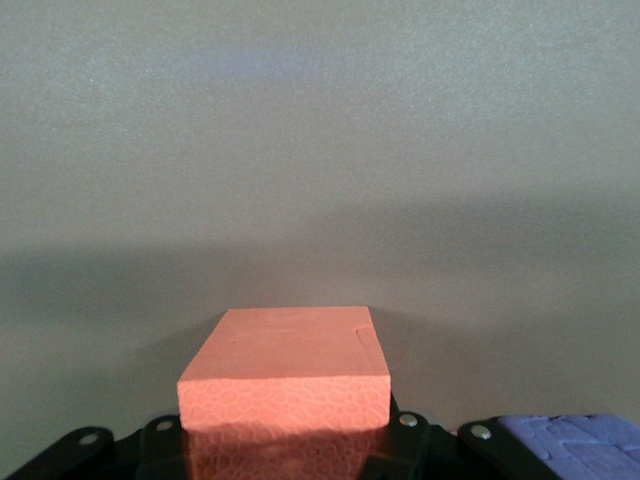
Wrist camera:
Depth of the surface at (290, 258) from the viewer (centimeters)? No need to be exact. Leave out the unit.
16
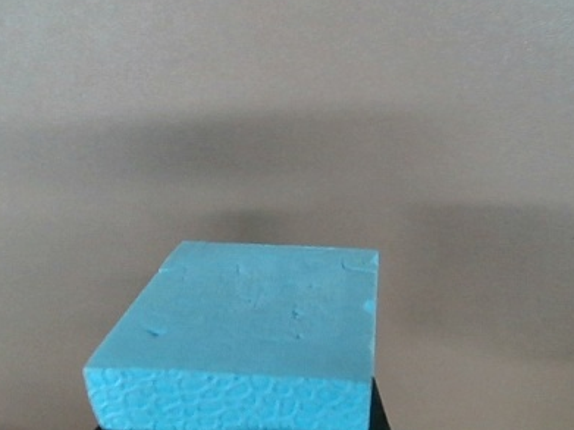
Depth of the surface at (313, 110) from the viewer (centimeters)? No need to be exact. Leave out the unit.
26
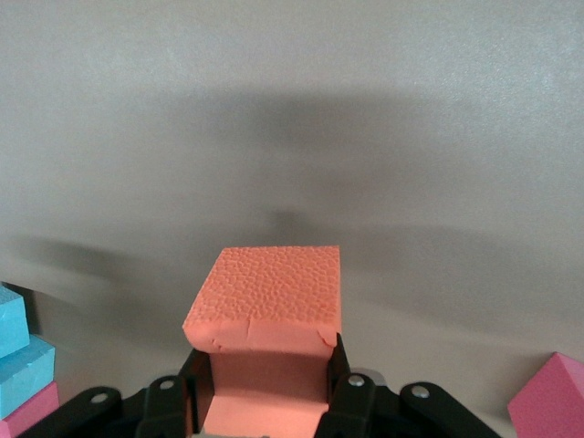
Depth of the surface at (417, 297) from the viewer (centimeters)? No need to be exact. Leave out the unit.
26
